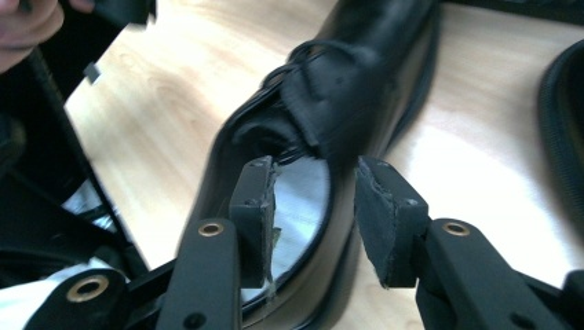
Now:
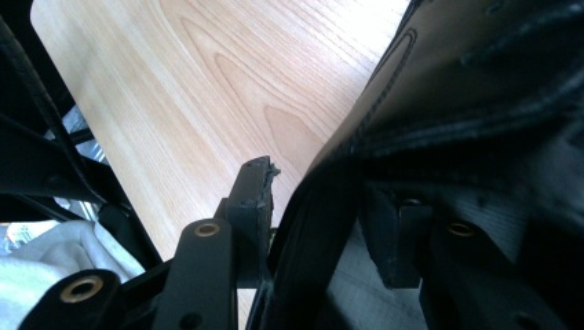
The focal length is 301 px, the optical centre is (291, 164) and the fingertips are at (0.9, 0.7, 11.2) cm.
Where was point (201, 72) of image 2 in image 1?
[183, 132]
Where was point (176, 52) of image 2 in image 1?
[166, 122]
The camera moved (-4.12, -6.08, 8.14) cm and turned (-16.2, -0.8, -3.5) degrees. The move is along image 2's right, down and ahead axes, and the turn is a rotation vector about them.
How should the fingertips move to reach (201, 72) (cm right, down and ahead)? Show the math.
Match in image 1: (183, 132)
Lens distortion: small
Corrected for the turn = (183, 132) rotated by (16.2, 0.8, 3.5) degrees = (185, 34)
Disparity in y = 34 - 72 = -38 px
Pixels from centre = 34 - 164 = -130 px
Depth = (focal length · move down - pixels from centre · move ahead) / disparity = (301 · (-6.08) - (-130) · 8.14) / (-38) = (-1830.08 - (-1058.2)) / (-38) = -771.88 / (-38) = 20.3 cm
Right of the camera = (x - centre x) · depth / focal length = (201 - 291) · 20.3 / 301 = -6.1 cm
Down from the camera = (y - centre y) · depth / focal length = (72 - 164) · 20.3 / 301 = -6.2 cm
From the fingertips = (right, down, depth) - fingertips = (-6.1, -6.2, 20.3) - (0.9, 0.7, 11.2) = (-7.0, -6.9, 9.1) cm
Would closing now pinch that exact spot? no
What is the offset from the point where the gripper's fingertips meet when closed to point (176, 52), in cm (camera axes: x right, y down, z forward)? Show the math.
Match in image 1: (166, 122)
Lens distortion: small
Corrected for the turn = (166, 122) rotated by (16.2, 0.8, 3.5) degrees = (166, 21)
Disparity in y = 21 - 52 = -31 px
Pixels from centre = 21 - 164 = -143 px
Depth = (focal length · move down - pixels from centre · move ahead) / disparity = (301 · (-6.08) - (-143) · 8.14) / (-31) = (-1830.08 - (-1164.02)) / (-31) = -666.06 / (-31) = 21.5 cm
Right of the camera = (x - centre x) · depth / focal length = (176 - 291) · 21.5 / 301 = -8.2 cm
Down from the camera = (y - centre y) · depth / focal length = (52 - 164) · 21.5 / 301 = -8.0 cm
From the fingertips = (right, down, depth) - fingertips = (-8.2, -8.0, 21.5) - (0.9, 0.7, 11.2) = (-9.1, -8.7, 10.3) cm
Would closing now pinch that exact spot? no
